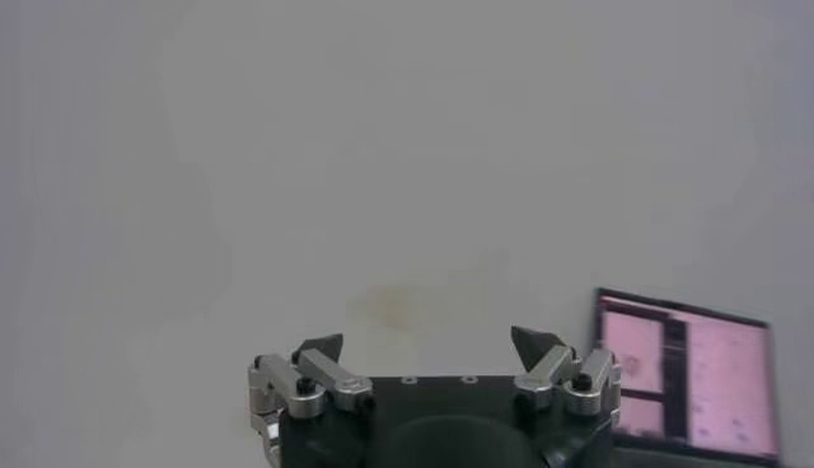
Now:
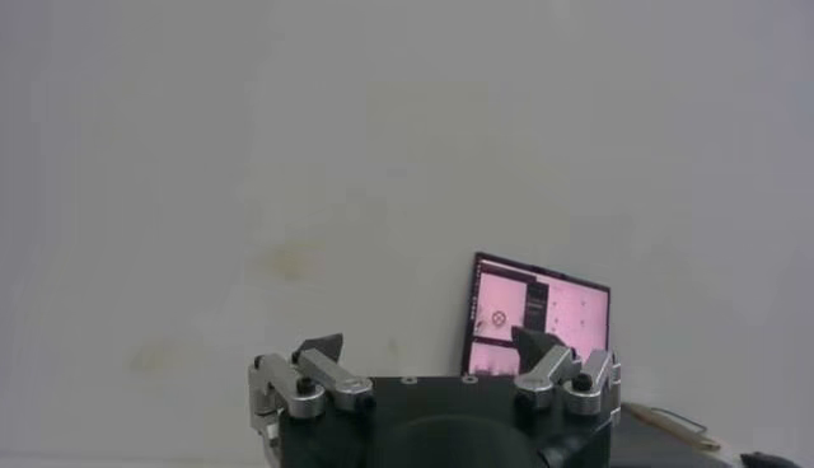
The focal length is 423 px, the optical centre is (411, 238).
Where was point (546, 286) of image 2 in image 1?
[684, 324]
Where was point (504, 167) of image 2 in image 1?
[622, 190]
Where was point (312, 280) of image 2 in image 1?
[419, 327]
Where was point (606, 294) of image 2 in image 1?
[763, 331]
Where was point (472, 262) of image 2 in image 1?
[594, 300]
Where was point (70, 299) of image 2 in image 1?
[190, 354]
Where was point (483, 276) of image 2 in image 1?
[608, 315]
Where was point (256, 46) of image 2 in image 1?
[352, 90]
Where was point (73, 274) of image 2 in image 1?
[192, 329]
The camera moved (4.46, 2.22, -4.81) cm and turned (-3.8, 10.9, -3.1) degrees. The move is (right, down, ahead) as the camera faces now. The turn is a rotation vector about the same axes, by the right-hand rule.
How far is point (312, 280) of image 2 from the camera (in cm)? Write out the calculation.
In image 1: (419, 327)
Lens distortion: small
Without the rotation = (419, 327) rotated by (3.8, -10.9, 3.1) degrees = (334, 297)
Parallax in x = 334 − 312 = 22 px
Pixels from centre = 334 − 411 = -77 px
Depth = (focal length × move right − pixels from centre × move ahead) / parallax = (423 × 4.46 − (-77) × (-4.81)) / 22 = (1886.58 − 370.37) / 22 = 1516.21 / 22 = 68.9 cm
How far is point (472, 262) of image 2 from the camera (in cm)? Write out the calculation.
In image 1: (594, 300)
Lens distortion: small
Without the rotation = (594, 300) rotated by (3.8, -10.9, 3.1) degrees = (501, 276)
Parallax in x = 501 − 472 = 29 px
Pixels from centre = 501 − 411 = 90 px
Depth = (focal length × move right − pixels from centre × move ahead) / parallax = (423 × 4.46 − 90 × (-4.81)) / 29 = (1886.58 − (-432.9)) / 29 = 2319.48 / 29 = 80.0 cm
